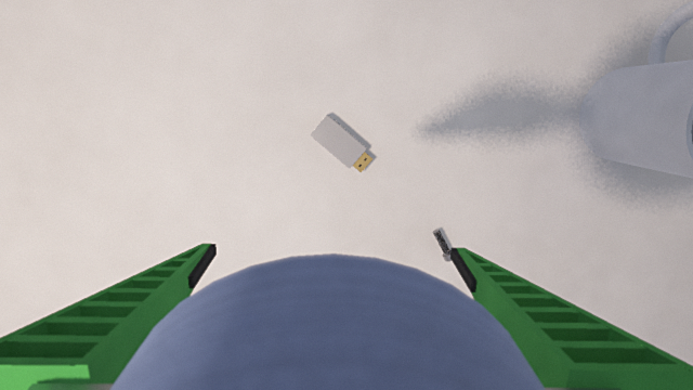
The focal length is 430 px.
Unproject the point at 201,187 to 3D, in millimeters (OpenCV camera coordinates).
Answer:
(-113, -5, 333)

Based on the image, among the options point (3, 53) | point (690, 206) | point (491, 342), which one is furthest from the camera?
point (690, 206)

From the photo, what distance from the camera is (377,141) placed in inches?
12.97

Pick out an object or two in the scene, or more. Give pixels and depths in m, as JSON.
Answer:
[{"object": "bolt", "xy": [443, 245], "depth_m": 0.342}, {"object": "plug", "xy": [341, 144], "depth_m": 0.321}]

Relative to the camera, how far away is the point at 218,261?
347 millimetres

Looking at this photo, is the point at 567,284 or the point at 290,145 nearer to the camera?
the point at 290,145

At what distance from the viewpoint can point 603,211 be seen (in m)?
0.347

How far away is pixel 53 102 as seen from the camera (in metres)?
0.316

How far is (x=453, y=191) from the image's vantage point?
0.340 m

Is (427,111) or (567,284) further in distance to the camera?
(567,284)

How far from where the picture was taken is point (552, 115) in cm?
32.9

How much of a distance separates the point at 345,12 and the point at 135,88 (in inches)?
6.46

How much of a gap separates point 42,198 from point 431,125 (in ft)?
1.004

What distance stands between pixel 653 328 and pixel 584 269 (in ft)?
0.289

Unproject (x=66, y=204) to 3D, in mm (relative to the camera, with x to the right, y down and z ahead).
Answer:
(-218, 7, 333)

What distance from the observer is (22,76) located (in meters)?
0.312

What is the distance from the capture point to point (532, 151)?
0.335 m

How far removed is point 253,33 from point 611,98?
255 mm
